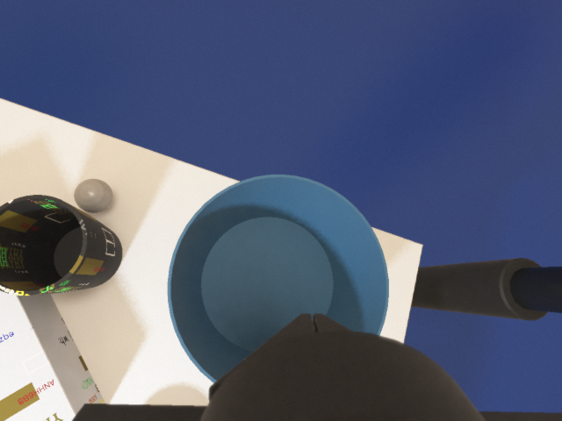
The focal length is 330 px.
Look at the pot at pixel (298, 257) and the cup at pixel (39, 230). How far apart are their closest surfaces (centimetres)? 7.4
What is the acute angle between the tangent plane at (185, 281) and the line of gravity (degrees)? 11
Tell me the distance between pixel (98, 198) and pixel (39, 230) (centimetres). 6.8
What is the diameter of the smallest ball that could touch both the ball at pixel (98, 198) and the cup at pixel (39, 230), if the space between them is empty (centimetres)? 0.9
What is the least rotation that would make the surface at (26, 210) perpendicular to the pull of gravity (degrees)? 89
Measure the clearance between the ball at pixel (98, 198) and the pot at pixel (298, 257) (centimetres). 12.4
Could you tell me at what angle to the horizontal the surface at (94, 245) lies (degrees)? 89
